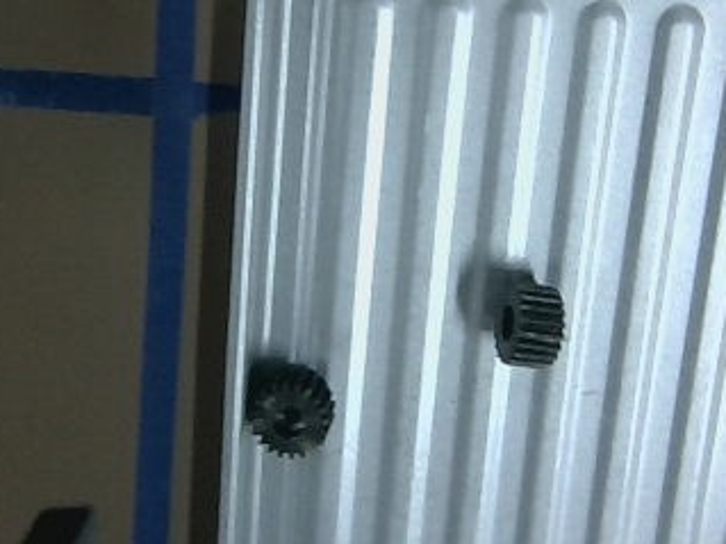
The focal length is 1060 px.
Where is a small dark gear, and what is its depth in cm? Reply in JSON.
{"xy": [292, 406], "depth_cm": 28.2}
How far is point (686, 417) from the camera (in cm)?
29.6
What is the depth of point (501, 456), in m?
0.296
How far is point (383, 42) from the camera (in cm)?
27.0
